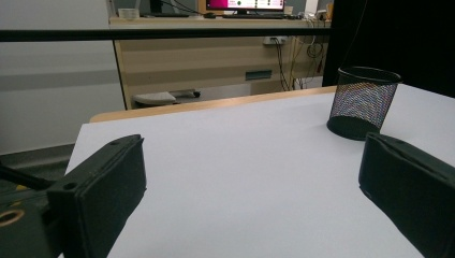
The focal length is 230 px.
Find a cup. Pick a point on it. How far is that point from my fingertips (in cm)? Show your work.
Where the fingertips would meet: at (247, 144), depth ≈ 11.4 cm
Cup: at (367, 83), depth ≈ 32.4 cm
Forward = object depth - fingertip depth = 32.4 - 11.4 = 21.0 cm
Right of the fingertips ≈ 18.6 cm
Down from the fingertips ≈ -7.1 cm
Distance = sqrt(forward^2 + right^2 + down^2) = sqrt(21.0^2 + 18.6^2 + (-7.1)^2) = 28.9 cm
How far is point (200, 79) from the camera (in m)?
1.533
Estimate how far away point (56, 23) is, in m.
1.091
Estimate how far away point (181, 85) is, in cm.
151.0
